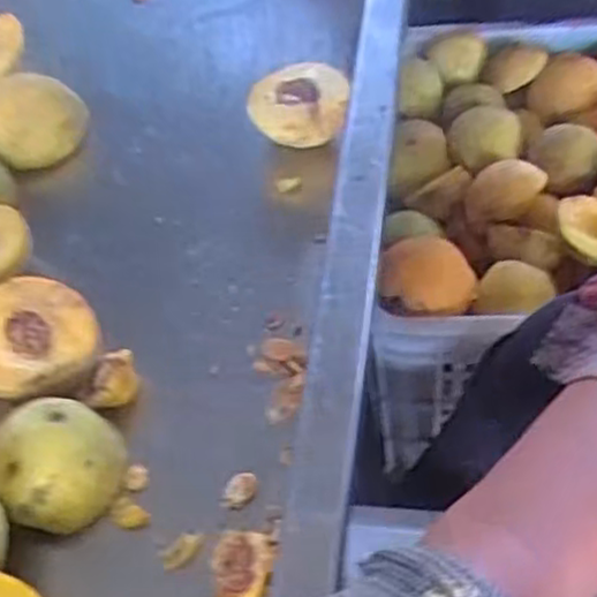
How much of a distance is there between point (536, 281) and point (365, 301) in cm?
28.7

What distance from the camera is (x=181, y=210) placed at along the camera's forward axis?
0.532m

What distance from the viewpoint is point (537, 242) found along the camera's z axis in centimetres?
65.3

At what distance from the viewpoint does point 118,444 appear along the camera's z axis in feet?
1.377

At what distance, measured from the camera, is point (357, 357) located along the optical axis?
0.389 m

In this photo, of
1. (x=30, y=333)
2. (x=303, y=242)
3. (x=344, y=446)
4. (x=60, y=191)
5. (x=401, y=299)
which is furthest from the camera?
(x=401, y=299)

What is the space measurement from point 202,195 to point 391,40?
0.151m

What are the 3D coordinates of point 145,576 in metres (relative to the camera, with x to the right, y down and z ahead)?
(-0.080, 0.146, 0.433)

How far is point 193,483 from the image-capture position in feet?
1.347

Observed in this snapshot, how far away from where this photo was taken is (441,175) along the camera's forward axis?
0.714 metres

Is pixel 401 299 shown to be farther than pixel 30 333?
Yes

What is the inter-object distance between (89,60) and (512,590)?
1.663 ft

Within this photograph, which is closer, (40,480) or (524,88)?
(40,480)

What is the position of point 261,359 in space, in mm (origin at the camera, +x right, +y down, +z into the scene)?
(-20, 33, 453)

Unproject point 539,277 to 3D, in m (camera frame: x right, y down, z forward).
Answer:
(0.189, -0.017, 0.646)

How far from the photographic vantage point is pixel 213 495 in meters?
0.404

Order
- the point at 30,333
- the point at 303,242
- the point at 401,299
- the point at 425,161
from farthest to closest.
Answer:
the point at 425,161 > the point at 401,299 > the point at 303,242 > the point at 30,333

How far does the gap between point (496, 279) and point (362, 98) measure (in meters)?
0.211

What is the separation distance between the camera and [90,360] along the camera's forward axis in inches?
17.05

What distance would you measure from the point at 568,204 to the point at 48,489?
0.442 metres

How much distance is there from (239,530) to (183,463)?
50 millimetres

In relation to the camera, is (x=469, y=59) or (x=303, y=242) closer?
(x=303, y=242)

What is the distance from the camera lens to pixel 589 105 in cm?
74.6
